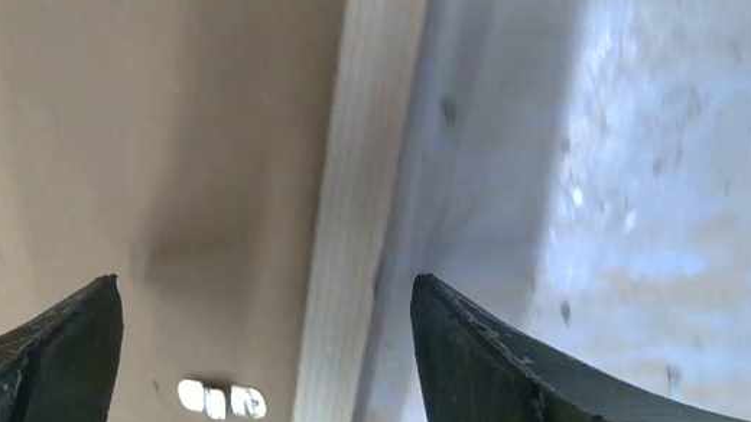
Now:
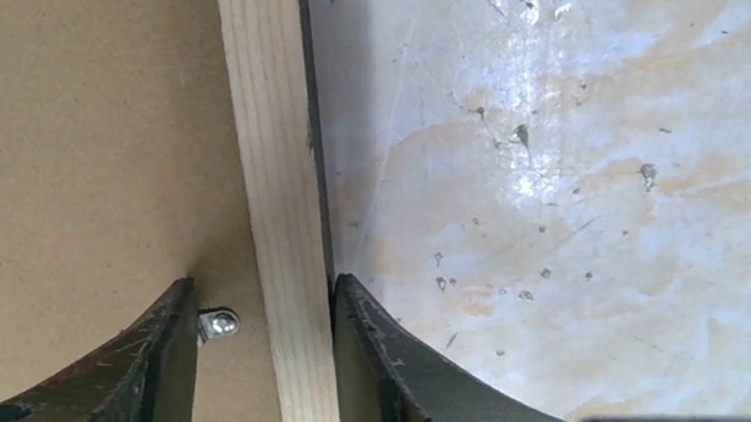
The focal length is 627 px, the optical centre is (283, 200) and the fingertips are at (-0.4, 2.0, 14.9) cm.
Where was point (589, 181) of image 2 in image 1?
[616, 366]
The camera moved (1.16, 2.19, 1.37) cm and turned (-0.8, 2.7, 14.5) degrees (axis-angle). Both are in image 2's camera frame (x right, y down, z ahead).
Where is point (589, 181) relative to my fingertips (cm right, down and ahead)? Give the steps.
Same point in image 1: (616, 366)
Lens distortion: small
Without the rotation = (616, 366) rotated by (0.8, -2.7, -14.5) degrees = (607, 270)
Shift in y = 270 - 181 = 89 px
Pixels from centre = 270 - 200 = 70 px
Depth = (focal length * move down - pixels from centre * move ahead) / shift = (627 * 2.19 - 70 * 1.37) / 89 = (1373.13 - 95.9) / 89 = 1277.23 / 89 = 14.4 cm
Right of the camera = (x - centre x) * depth / focal length = (589 - 283) * 14.4 / 627 = 7.0 cm
Down from the camera = (y - centre y) * depth / focal length = (181 - 200) * 14.4 / 627 = -0.4 cm
From the fingertips = (right, down, depth) - fingertips = (7.0, -0.4, 14.4) - (-0.4, 2.0, 14.9) = (7.4, -2.4, -0.5) cm
Would the fingertips close on that exact spot? no
